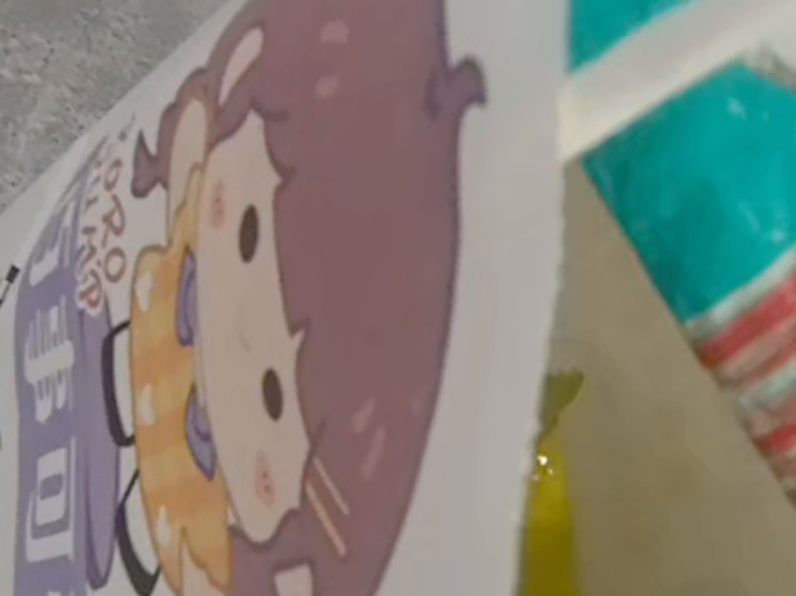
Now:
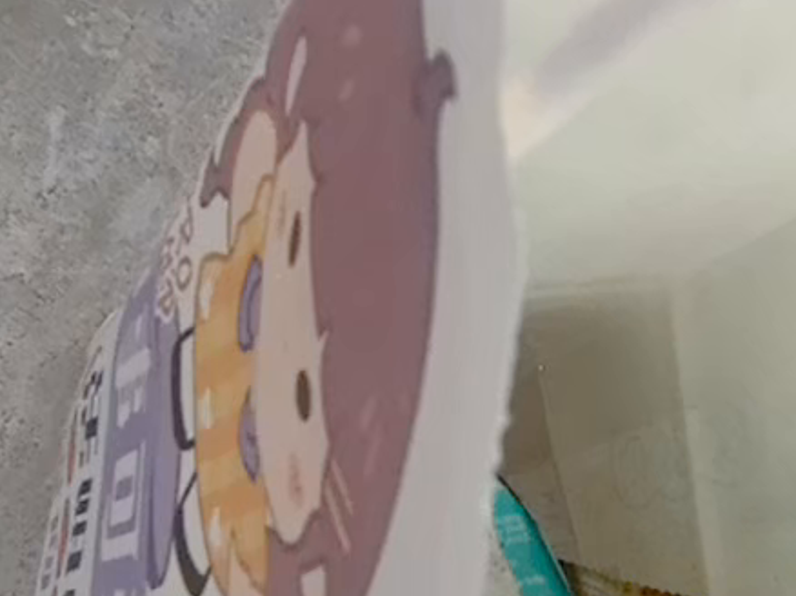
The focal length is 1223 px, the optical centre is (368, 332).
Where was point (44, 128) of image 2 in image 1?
out of view
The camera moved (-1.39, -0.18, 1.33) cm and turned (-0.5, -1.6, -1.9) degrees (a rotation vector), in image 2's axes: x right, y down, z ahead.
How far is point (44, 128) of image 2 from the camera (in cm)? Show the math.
Match in image 1: out of view, so can't triangulate
Estimated depth ≈ 36.8 cm
